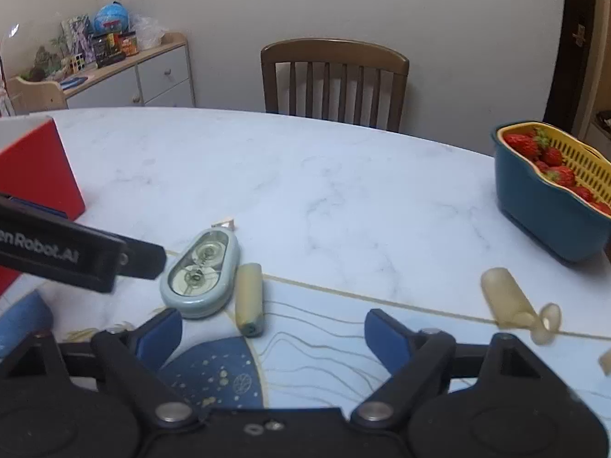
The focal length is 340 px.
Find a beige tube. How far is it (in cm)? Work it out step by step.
Position in the image: (250, 298)
Opposite edges: (234, 300), (264, 300)
Apparent size = 264 − 234 = 30 px
Physical size ≈ 1.9 cm
Distance from the camera = focal length × physical size ÷ apparent size = 340 × 1.9 ÷ 30 = 21.5 cm
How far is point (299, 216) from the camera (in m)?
0.306
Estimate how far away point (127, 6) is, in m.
1.021
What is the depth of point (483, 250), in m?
0.262
